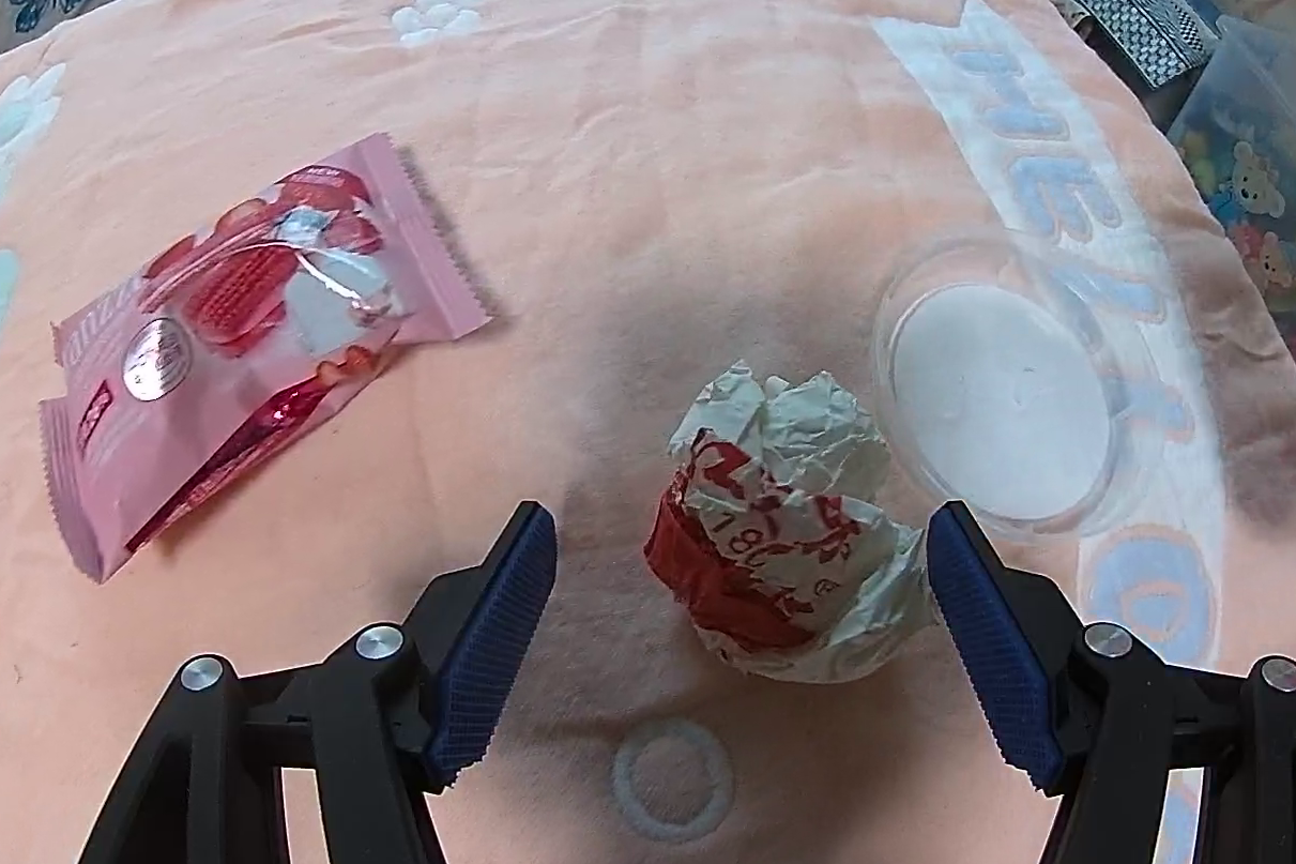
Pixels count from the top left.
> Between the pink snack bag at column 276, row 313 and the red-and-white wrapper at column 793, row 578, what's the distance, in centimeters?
~12.2 cm
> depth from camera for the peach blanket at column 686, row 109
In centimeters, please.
Maybe 20.6 cm.
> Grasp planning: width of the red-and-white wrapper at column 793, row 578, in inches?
About 1.8 in.
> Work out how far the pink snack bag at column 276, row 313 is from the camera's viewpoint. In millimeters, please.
About 121 mm from the camera.
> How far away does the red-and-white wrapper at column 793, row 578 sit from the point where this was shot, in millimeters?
It's about 107 mm away.
